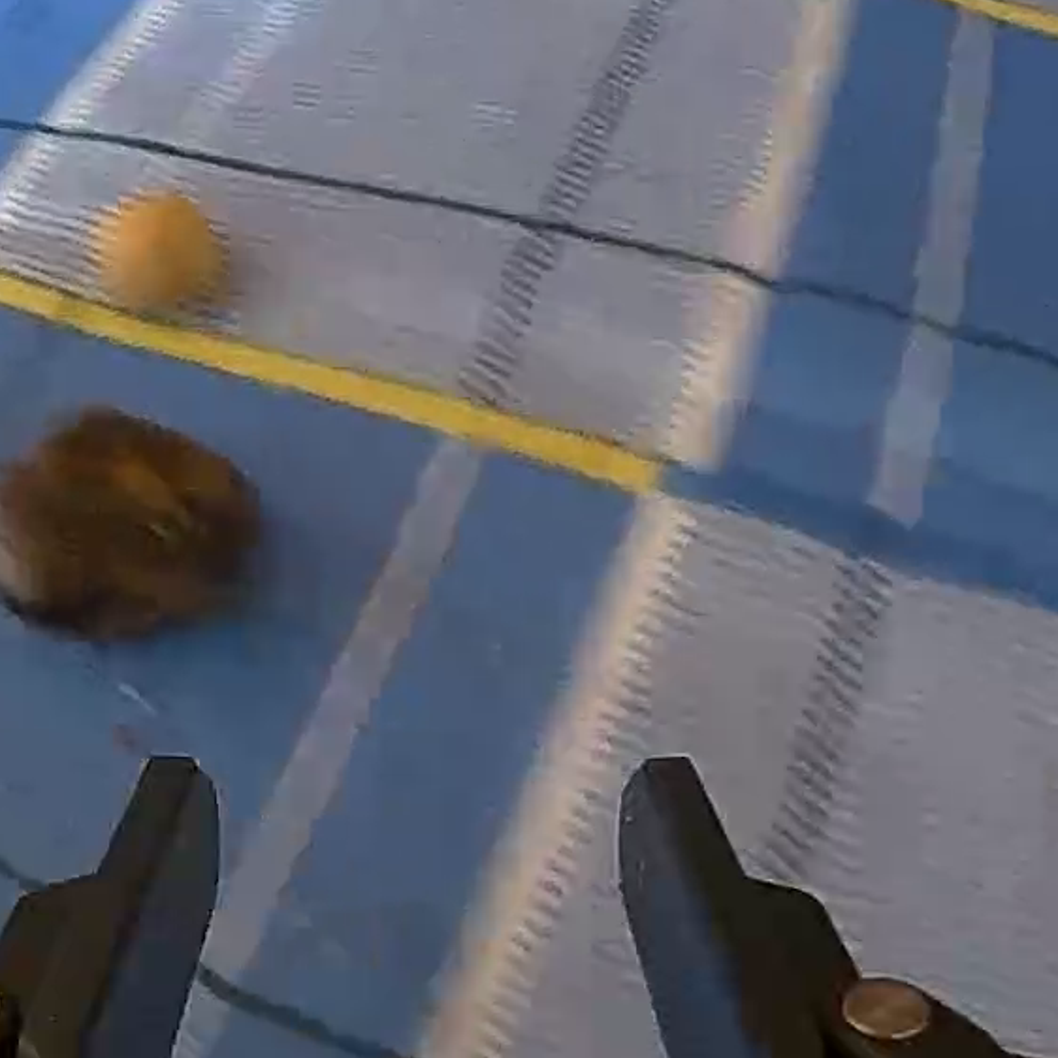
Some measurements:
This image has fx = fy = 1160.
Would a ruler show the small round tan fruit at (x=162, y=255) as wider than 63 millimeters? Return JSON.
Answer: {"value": false}
